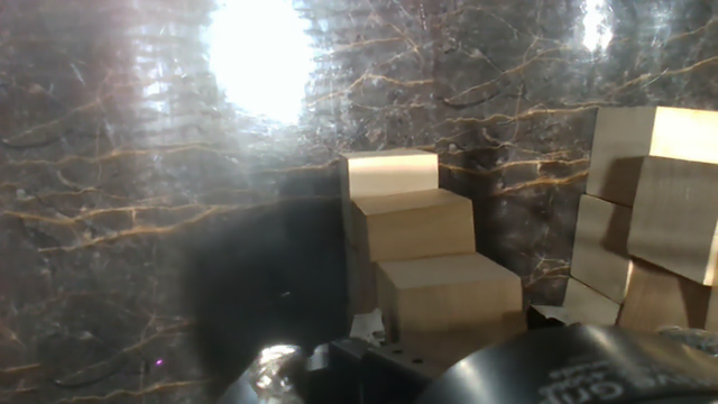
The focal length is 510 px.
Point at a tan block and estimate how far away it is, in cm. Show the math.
Location: (601, 259)
Opposite edges: (596, 290), (609, 202)
Apparent size = √((609 - 596)² + (290 - 202)²) = 89 px
Actual size ≈ 5.7 cm
Depth = focal length · actual size / apparent size = 510 · 5.7 / 89 = 32.7 cm
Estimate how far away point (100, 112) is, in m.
0.29
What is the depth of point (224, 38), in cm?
29.6
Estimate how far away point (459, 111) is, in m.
0.33
